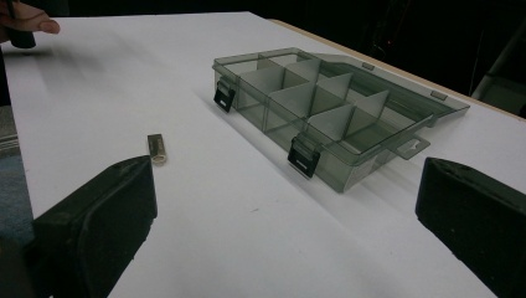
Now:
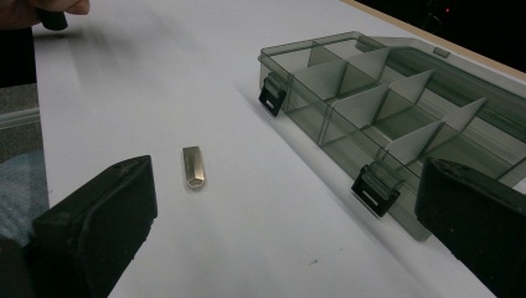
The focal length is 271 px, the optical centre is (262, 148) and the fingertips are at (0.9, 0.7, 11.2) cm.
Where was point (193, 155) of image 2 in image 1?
[157, 140]
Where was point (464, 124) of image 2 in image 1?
[378, 112]
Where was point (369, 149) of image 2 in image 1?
[298, 126]
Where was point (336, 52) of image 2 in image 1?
[280, 64]
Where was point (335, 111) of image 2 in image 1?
[272, 99]
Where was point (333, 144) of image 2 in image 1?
[275, 131]
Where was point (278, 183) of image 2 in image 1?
[229, 159]
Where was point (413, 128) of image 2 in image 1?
[329, 108]
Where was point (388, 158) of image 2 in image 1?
[311, 129]
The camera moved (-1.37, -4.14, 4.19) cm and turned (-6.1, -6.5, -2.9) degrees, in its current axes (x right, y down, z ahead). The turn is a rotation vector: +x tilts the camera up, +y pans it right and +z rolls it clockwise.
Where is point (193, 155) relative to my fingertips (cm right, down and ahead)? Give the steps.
Match in image 1: (157, 140)
Lens distortion: small
Corrected for the turn = (157, 140) rotated by (6.1, 6.5, 2.9) degrees = (191, 107)
Shift in y = 107 − 155 = -48 px
Pixels from centre = 107 − 148 = -41 px
Depth = (focal length × move down − pixels from centre × move ahead) ÷ shift = (271 × (-4.14) − (-41) × 4.19) ÷ (-48) = (-1121.94 − (-171.79)) ÷ (-48) = -950.15 ÷ (-48) = 19.8 cm
Right of the camera = (x − centre x) × depth ÷ focal length = (193 − 262) × 19.8 ÷ 271 = -5.0 cm
Down from the camera = (y − centre y) × depth ÷ focal length = (155 − 148) × 19.8 ÷ 271 = 0.5 cm
Offset = (right, down, depth) − fingertips = (-5.0, 0.5, 19.8) − (0.9, 0.7, 11.2) = (-5.9, -0.2, 8.6) cm
Between the fingers? no
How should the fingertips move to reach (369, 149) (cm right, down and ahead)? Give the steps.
Match in image 1: (298, 126)
Lens distortion: small
Corrected for the turn = (298, 126) rotated by (6.1, 6.5, 2.9) degrees = (333, 98)
Shift in y = 98 − 149 = -51 px
Pixels from centre = 98 − 148 = -50 px
Depth = (focal length × move down − pixels from centre × move ahead) ÷ shift = (271 × (-4.14) − (-50) × 4.19) ÷ (-51) = (-1121.94 − (-209.5)) ÷ (-51) = -912.44 ÷ (-51) = 17.9 cm
Right of the camera = (x − centre x) × depth ÷ focal length = (369 − 262) × 17.9 ÷ 271 = 7.1 cm
Down from the camera = (y − centre y) × depth ÷ focal length = (149 − 148) × 17.9 ÷ 271 = 0.1 cm
Offset = (right, down, depth) − fingertips = (7.1, 0.1, 17.9) − (0.9, 0.7, 11.2) = (6.2, -0.6, 6.7) cm
Between the fingers? no
